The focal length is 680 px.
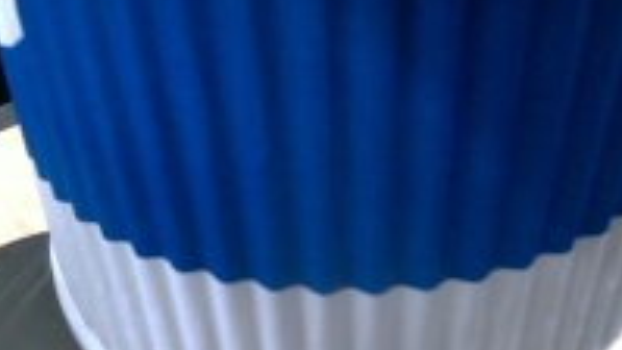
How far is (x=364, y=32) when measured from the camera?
0.043 metres

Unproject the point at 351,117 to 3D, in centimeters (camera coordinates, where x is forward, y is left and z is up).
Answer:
(4.6, -0.3, 0.4)

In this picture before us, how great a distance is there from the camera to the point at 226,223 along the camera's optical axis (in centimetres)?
5.1

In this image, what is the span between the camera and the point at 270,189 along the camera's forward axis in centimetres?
4.9

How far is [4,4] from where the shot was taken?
51 millimetres

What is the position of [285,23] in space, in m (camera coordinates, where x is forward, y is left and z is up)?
(0.043, 0.002, 0.009)

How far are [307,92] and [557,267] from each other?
0.086 feet

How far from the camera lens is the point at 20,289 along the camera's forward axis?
0.248 feet

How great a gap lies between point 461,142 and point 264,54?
15mm

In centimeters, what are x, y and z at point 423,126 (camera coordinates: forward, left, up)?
(4.6, -0.7, 0.3)

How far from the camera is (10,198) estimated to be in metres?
0.485

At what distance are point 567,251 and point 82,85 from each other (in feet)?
0.130

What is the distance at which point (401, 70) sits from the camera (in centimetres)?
4.4

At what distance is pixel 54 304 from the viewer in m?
0.079

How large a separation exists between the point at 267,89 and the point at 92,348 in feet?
0.128

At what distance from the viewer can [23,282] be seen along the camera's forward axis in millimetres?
77

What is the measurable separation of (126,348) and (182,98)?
0.098ft

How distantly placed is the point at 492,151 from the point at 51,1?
0.032m
